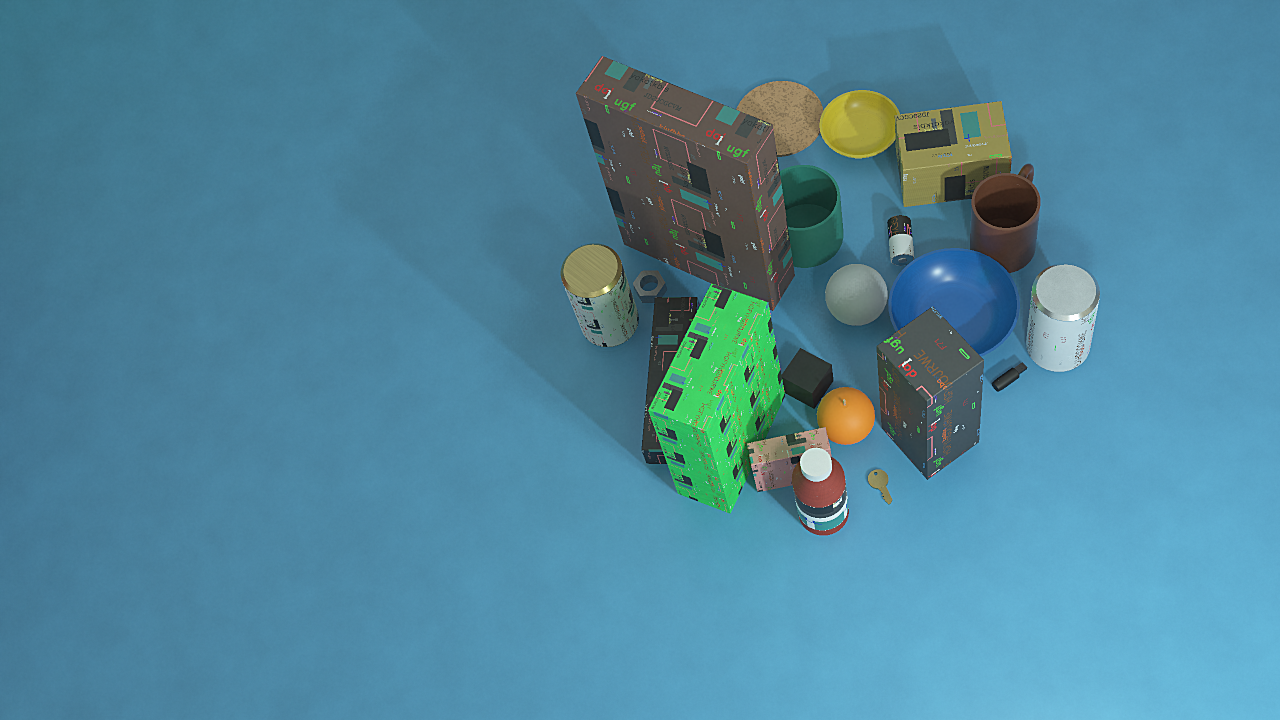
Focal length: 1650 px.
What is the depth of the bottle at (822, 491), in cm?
165.0
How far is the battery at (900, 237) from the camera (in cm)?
188.1
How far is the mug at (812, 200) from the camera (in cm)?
181.7
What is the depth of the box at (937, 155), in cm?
176.7
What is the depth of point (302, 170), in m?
2.014
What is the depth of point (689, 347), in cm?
158.2
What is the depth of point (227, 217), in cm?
200.0
